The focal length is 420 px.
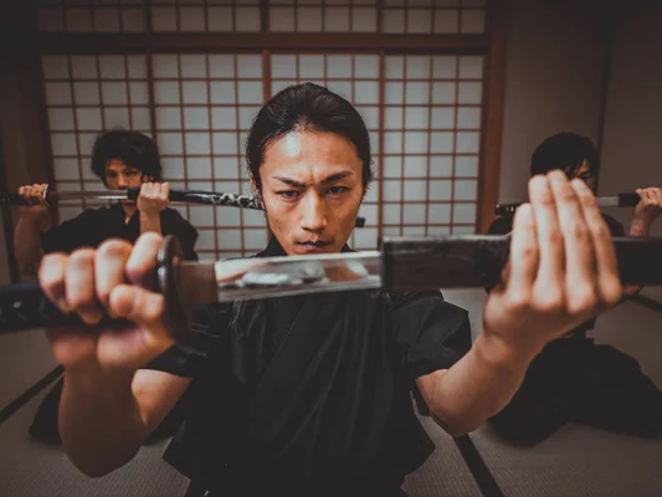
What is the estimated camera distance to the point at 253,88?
532 cm

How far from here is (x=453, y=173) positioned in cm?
583

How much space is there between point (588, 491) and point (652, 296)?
3.48m

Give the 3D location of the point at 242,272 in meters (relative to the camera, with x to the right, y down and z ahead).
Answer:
(-0.14, 0.04, 0.66)

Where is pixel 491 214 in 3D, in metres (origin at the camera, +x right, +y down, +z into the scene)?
(2.12, -0.45, 5.65)

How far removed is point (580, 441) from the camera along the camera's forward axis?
2385 mm

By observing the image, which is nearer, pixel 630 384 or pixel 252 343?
pixel 252 343

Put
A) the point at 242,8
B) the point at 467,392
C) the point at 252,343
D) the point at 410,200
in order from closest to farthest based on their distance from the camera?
the point at 467,392
the point at 252,343
the point at 242,8
the point at 410,200

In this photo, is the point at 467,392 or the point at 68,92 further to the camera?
the point at 68,92

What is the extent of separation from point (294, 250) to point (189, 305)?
0.62 meters

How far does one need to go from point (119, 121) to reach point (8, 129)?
1.27 metres

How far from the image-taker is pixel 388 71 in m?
5.39

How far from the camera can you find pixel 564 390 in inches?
101

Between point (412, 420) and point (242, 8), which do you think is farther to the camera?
point (242, 8)

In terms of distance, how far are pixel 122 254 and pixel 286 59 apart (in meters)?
5.18

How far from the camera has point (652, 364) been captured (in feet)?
10.5

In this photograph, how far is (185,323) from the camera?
2.05 feet

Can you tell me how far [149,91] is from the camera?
5.20 metres

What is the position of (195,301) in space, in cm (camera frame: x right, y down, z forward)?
(-21, 8, 65)

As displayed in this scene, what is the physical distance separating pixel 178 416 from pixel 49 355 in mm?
1676

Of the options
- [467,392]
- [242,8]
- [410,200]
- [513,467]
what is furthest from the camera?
[410,200]

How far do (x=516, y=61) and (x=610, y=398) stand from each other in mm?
4418

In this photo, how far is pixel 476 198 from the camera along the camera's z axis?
5841mm
